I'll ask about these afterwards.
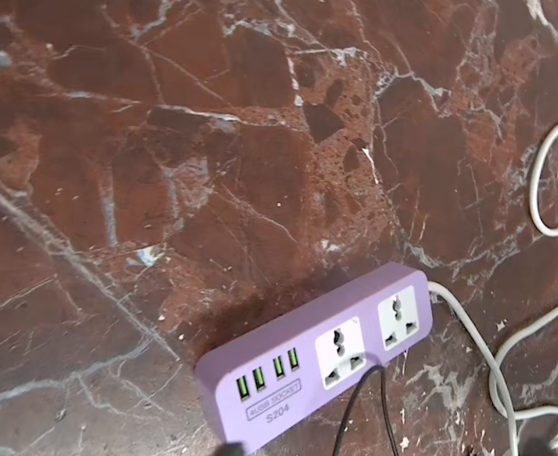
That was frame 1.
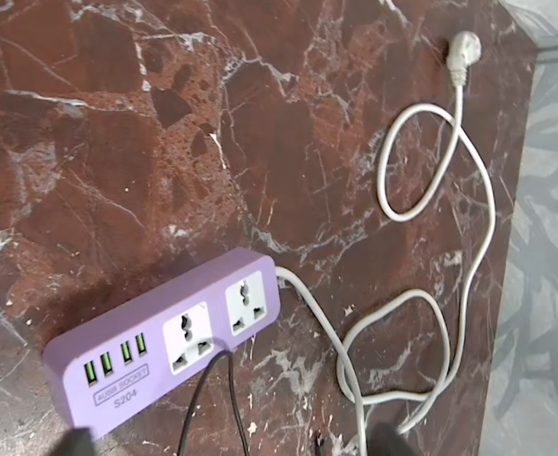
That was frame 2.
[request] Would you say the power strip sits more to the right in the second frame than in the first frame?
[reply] no
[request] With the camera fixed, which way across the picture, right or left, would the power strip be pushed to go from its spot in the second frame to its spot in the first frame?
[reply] right
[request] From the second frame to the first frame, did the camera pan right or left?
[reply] left
